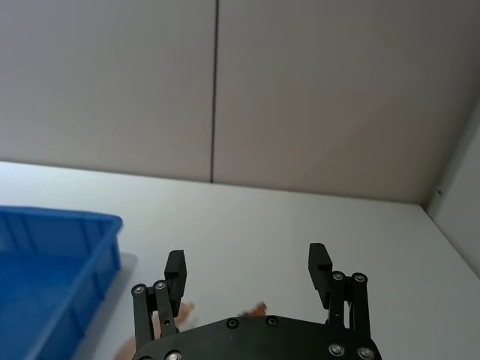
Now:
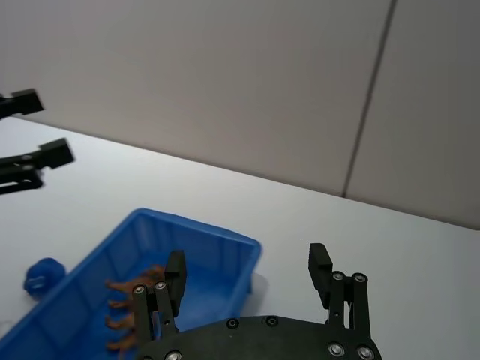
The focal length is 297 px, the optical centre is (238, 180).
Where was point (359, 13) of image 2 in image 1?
[193, 20]
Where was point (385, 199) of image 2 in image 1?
[244, 179]
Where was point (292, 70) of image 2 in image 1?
[146, 69]
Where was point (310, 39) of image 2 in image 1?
[156, 41]
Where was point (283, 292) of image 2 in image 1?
[151, 264]
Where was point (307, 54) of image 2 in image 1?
[156, 54]
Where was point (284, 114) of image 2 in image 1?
[146, 111]
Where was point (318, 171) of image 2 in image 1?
[185, 161]
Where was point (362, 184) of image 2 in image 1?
[224, 168]
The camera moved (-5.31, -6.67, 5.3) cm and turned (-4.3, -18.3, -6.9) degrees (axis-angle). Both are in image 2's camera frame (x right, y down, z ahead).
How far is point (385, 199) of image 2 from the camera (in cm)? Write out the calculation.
In image 1: (244, 179)
Lens distortion: small
Without the rotation = (244, 179) rotated by (4.3, 18.3, 6.9) degrees = (344, 163)
Shift in x = 344 - 385 = -41 px
Pixels from centre = 344 - 238 = 106 px
Depth = (focal length · move right - pixels from centre · move ahead) / shift = (297 · (-5.31) - 106 · 5.3) / (-41) = (-1577.07 - 561.8) / (-41) = -2138.87 / (-41) = 52.2 cm
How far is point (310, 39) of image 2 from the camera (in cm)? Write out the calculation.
In image 1: (156, 41)
Lens distortion: small
Without the rotation = (156, 41) rotated by (4.3, 18.3, 6.9) degrees = (270, 14)
Shift in x = 270 - 310 = -40 px
Pixels from centre = 270 - 238 = 32 px
Depth = (focal length · move right - pixels from centre · move ahead) / shift = (297 · (-5.31) - 32 · 5.3) / (-40) = (-1577.07 - 169.6) / (-40) = -1746.67 / (-40) = 43.7 cm
